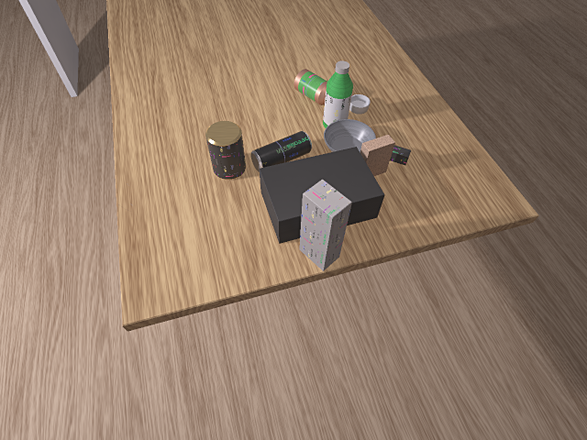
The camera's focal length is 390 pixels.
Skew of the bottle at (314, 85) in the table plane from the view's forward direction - 47 deg
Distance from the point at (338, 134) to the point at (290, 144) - 14.5 cm
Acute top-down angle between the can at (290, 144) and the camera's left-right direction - 31 deg
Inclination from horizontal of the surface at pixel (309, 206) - 89 deg
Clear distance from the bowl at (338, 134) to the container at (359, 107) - 7.4 cm
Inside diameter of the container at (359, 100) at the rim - 4.9 cm
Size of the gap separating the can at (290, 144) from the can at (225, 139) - 1.4 cm
